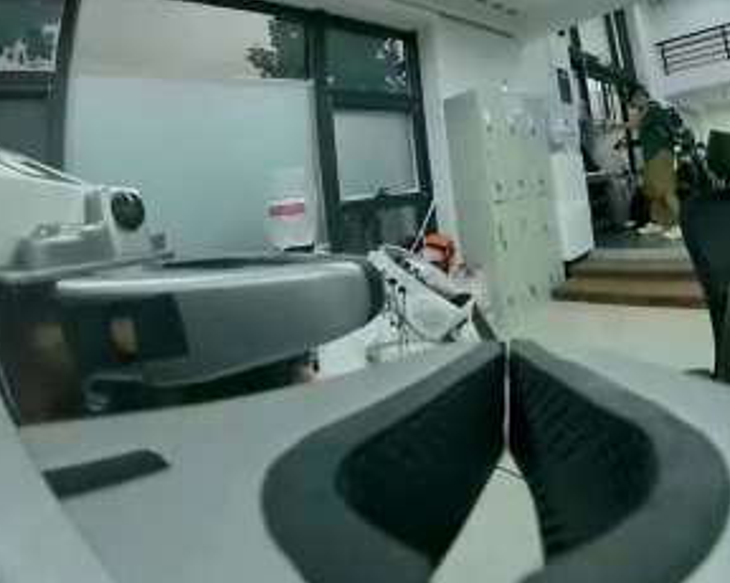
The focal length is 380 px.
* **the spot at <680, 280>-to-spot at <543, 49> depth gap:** 0.97 metres.
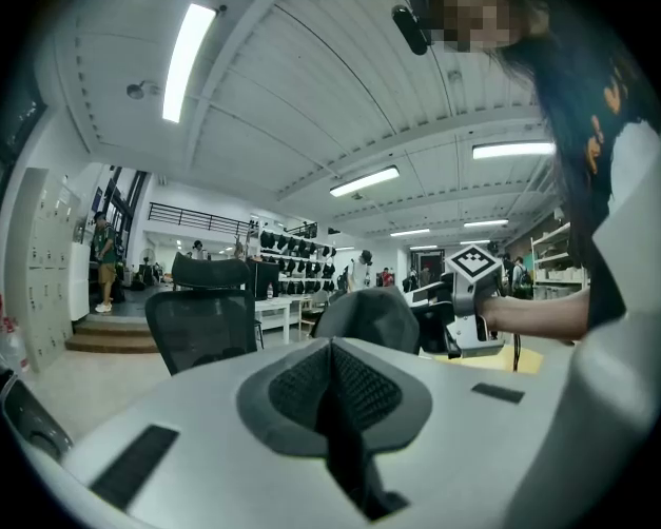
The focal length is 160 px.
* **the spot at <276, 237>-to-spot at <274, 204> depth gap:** 0.82 metres.
